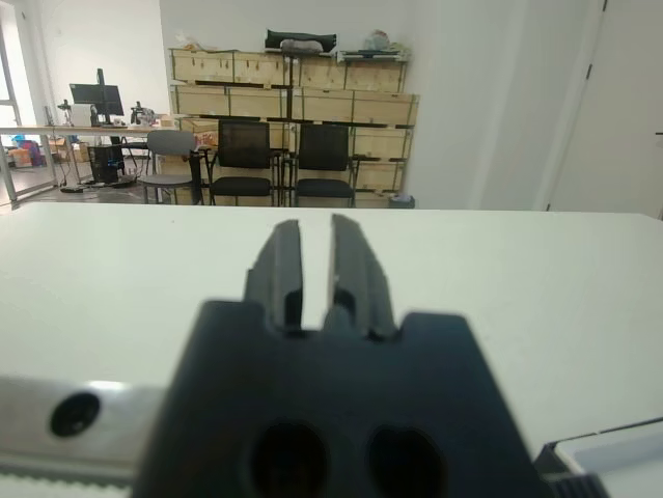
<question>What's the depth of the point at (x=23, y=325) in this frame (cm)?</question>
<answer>26.8 cm.</answer>
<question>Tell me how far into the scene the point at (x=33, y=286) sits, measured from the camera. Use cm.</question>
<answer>32.7 cm.</answer>
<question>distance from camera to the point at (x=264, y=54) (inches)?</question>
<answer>90.6 in.</answer>
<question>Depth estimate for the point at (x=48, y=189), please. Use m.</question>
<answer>3.023 m.</answer>
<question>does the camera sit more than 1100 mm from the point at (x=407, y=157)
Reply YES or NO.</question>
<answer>YES.</answer>
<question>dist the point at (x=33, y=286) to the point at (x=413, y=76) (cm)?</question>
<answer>276.2 cm.</answer>
